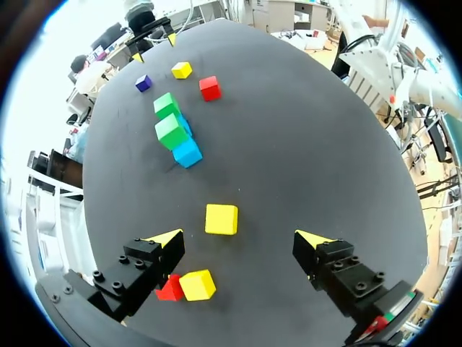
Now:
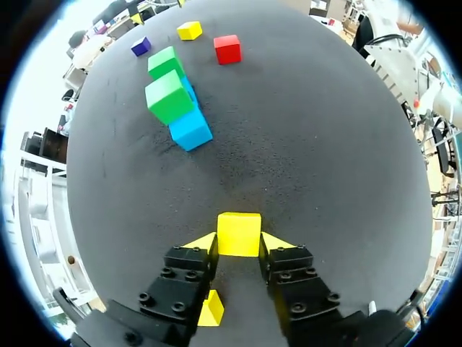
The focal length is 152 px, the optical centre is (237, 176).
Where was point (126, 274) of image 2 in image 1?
hidden
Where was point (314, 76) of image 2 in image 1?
[279, 100]
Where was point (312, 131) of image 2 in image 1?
[274, 145]
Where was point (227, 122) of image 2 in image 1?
[212, 146]
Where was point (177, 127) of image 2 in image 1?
[178, 151]
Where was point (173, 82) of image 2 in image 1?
[173, 122]
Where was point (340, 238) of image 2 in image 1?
[305, 224]
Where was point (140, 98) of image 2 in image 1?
[149, 129]
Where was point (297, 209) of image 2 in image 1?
[264, 203]
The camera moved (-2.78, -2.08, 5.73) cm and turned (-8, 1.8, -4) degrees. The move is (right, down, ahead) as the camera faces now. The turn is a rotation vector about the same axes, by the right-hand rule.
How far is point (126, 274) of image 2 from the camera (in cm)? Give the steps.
In image 1: hidden, so can't triangulate
Depth by eye ≈ 12.9 cm
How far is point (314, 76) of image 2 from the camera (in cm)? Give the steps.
In image 1: (279, 100)
Lens distortion: too large to triangulate
Depth by eye ≈ 14.6 cm
